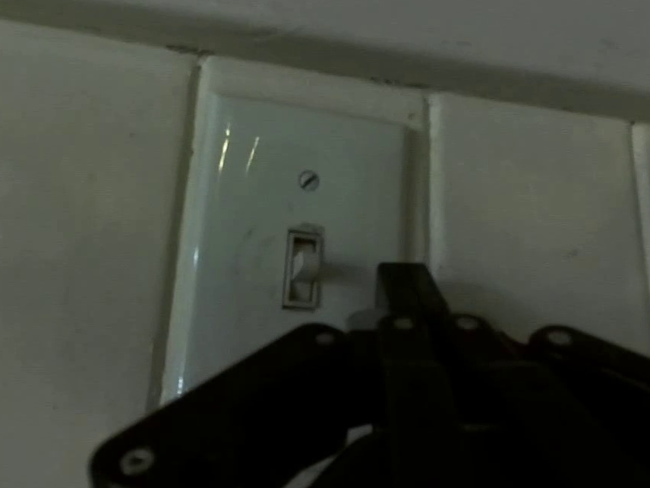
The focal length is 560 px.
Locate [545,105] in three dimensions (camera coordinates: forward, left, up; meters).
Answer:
(0.213, -0.082, 0.052)

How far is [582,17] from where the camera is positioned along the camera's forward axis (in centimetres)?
21.0

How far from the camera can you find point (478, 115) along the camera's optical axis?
20.8 cm

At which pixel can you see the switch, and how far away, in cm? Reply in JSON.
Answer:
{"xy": [294, 155], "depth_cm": 18.4}

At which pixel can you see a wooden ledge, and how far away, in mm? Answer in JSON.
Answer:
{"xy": [491, 78], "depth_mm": 201}

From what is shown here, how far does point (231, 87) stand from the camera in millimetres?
188

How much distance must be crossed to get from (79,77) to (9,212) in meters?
0.049

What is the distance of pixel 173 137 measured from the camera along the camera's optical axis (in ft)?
0.586

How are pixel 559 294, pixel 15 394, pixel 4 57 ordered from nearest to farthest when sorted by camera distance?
pixel 15 394 → pixel 4 57 → pixel 559 294

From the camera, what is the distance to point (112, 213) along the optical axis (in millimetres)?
168

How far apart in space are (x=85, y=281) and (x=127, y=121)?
0.175 feet

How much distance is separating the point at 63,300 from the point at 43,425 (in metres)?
0.035

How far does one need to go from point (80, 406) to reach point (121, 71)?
0.347ft

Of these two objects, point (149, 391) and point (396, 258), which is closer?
point (149, 391)

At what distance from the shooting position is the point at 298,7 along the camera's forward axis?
0.603 ft

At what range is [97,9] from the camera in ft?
0.566

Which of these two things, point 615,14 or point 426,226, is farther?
point 615,14

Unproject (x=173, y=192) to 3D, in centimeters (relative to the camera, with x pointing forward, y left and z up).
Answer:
(17.4, 4.8, 1.6)

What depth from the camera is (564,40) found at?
20.5cm
